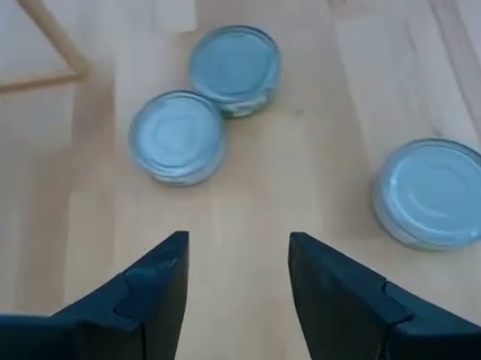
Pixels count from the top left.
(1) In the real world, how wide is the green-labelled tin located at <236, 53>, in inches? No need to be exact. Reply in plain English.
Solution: For the green-labelled tin located at <236, 53>, the width is 3 in.
